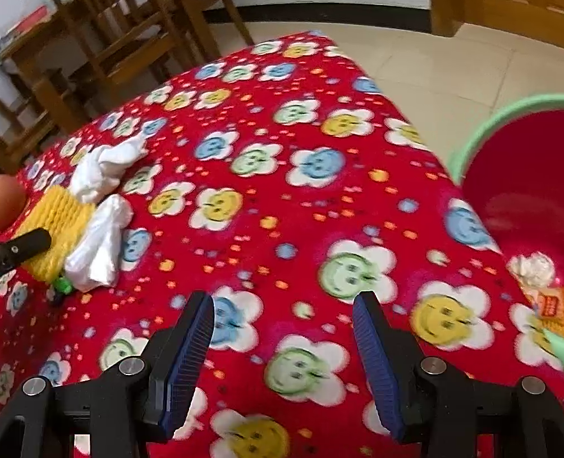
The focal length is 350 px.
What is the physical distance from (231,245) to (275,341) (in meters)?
0.069

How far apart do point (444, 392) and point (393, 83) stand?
1331mm

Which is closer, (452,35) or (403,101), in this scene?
(403,101)

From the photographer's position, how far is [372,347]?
3.40 inches

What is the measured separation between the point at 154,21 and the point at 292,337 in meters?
1.306

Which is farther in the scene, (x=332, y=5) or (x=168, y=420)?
(x=332, y=5)

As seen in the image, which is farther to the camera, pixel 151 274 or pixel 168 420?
pixel 151 274

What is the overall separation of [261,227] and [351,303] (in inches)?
2.97

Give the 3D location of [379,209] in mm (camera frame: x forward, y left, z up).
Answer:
(193, -56, 11)

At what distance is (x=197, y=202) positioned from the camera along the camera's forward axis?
245mm

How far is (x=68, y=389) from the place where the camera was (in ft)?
0.225

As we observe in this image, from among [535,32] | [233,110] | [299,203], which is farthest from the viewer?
[535,32]

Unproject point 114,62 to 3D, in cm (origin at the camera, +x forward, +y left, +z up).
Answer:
(107.1, 62.6, 60.7)

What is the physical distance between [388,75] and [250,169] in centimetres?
121.5

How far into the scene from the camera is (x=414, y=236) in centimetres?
17.6

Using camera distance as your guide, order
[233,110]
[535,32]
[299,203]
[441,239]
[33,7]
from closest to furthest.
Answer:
[441,239] < [299,203] < [233,110] < [535,32] < [33,7]

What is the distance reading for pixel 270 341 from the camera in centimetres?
16.9

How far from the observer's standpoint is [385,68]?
1.264 m

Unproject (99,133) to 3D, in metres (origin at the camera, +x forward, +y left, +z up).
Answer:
(0.388, 0.234, 0.119)

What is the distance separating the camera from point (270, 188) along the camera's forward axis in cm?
23.0

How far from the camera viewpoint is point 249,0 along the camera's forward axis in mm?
1866

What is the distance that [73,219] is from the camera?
0.234m

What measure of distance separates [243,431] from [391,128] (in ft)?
0.693
